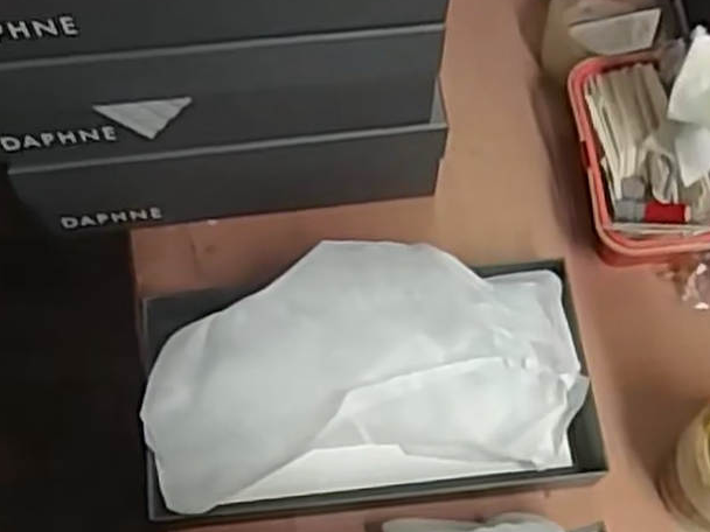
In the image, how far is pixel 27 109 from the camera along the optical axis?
589mm

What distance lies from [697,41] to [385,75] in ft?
0.665

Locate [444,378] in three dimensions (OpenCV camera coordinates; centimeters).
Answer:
(6.0, 7.7, 61.6)

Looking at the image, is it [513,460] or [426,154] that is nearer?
[513,460]

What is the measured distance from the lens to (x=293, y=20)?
1.810ft

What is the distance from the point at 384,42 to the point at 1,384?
3.500 feet

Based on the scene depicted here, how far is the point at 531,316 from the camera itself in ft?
2.015

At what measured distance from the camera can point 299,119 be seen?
629mm

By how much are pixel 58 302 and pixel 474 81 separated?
0.905m

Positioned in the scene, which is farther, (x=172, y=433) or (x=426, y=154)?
(x=426, y=154)

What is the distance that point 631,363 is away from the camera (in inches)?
26.79

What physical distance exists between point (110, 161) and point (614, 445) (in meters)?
0.402

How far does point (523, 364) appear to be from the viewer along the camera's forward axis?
612 millimetres

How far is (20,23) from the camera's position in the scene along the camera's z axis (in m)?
0.532

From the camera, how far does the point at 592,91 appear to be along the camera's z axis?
0.719m

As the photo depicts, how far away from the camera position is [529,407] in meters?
0.626

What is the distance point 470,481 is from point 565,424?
7.6 cm

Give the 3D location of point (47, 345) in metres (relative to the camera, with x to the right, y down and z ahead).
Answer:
(-0.478, 0.130, 1.450)

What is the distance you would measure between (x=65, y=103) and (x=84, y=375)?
0.922m

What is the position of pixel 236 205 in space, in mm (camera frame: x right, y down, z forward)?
(-89, -42, 716)
